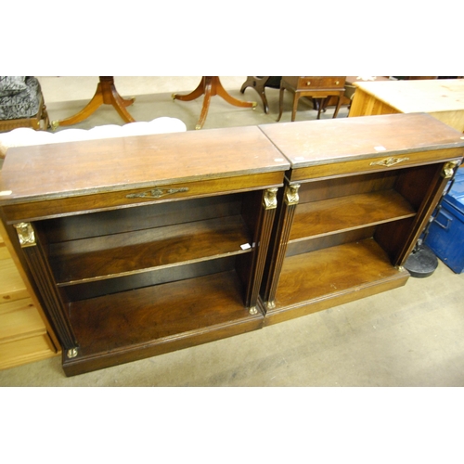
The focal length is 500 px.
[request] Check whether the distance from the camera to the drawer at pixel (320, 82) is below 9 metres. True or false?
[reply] True
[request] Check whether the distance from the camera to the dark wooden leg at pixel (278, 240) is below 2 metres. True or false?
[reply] False
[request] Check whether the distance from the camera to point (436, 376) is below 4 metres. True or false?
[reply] True
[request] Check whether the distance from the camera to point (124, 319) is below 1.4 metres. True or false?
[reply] False
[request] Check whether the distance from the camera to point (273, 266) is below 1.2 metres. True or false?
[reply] False
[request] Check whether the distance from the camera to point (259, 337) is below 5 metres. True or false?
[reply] True
